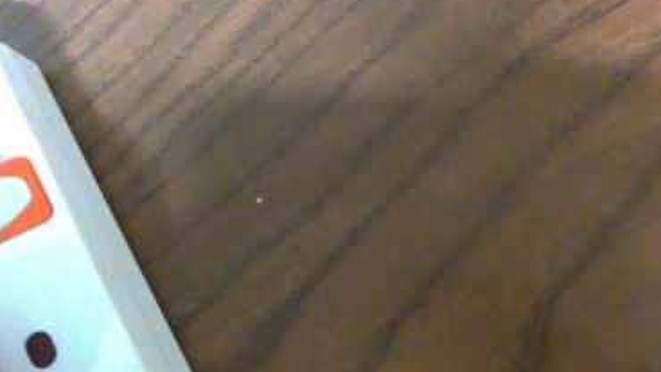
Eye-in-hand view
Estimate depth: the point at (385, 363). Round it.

11 cm

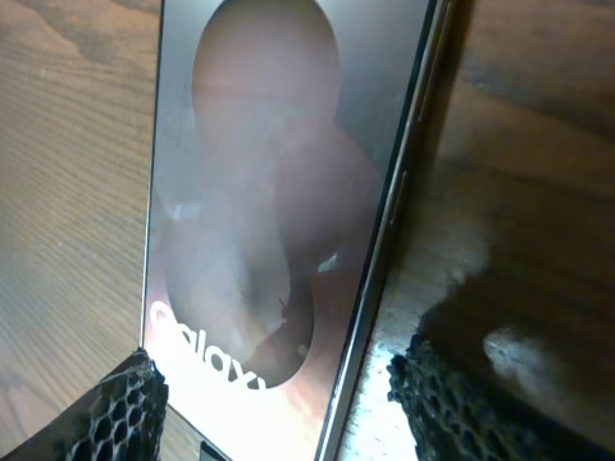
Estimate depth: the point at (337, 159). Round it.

9 cm

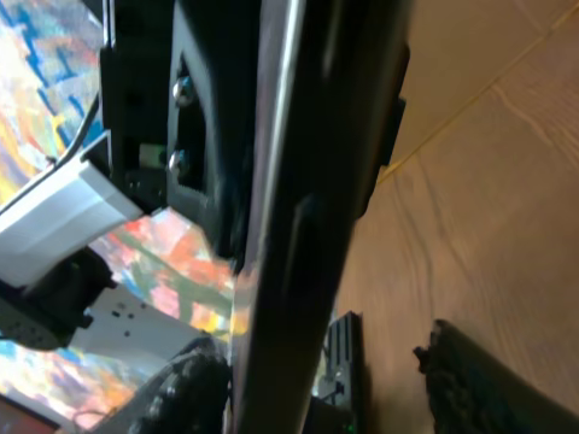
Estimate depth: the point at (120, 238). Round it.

114 cm

